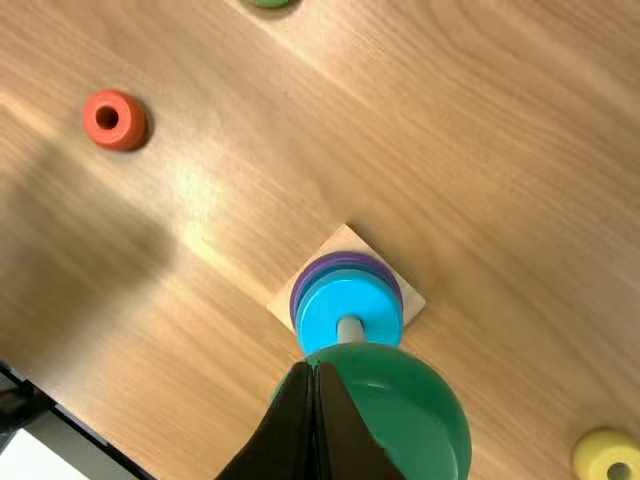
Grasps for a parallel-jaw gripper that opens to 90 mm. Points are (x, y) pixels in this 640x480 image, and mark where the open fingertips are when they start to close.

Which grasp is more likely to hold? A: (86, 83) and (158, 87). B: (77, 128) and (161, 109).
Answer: B

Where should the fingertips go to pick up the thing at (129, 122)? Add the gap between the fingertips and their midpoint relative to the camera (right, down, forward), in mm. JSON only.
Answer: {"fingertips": [[106, 163], [133, 82]], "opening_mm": 65, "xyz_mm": [-147, -90, 292]}

